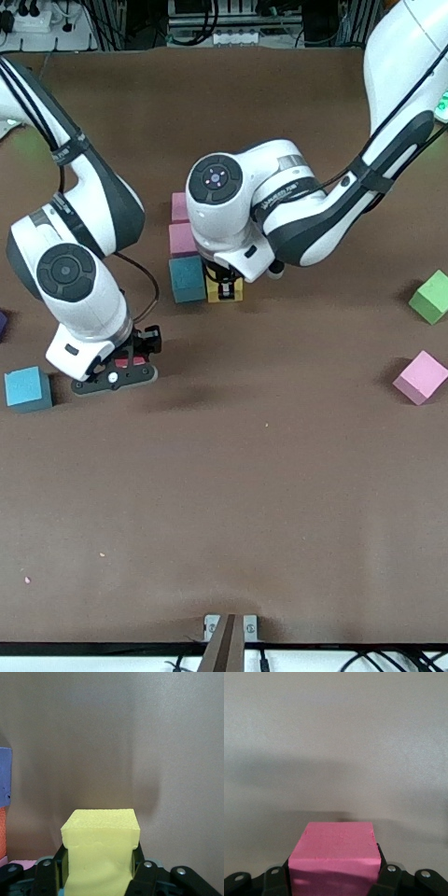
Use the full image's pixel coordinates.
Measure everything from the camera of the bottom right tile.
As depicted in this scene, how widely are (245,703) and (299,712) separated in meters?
0.064

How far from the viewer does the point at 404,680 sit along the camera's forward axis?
0.190m

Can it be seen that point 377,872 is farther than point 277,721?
No

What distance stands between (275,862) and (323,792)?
0.108 metres

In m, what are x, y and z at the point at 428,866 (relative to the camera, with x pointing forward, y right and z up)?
(0.210, 0.112, -0.100)

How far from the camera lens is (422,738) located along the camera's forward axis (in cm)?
19.5

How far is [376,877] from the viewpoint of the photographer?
112mm

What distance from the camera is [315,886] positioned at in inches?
4.51

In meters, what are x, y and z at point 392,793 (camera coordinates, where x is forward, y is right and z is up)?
(0.205, 0.066, -0.011)

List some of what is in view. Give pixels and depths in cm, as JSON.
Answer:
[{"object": "pink block", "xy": [335, 859], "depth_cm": 11.1}]

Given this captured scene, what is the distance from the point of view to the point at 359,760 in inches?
8.07

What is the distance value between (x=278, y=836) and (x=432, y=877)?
178 mm

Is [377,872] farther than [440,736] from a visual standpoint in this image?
No

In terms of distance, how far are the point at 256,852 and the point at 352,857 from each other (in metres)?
0.164

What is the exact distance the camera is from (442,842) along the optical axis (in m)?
0.205

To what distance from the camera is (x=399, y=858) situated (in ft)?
0.698

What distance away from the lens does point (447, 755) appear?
0.635 feet

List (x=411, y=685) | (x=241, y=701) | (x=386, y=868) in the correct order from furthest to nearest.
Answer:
(x=241, y=701)
(x=411, y=685)
(x=386, y=868)
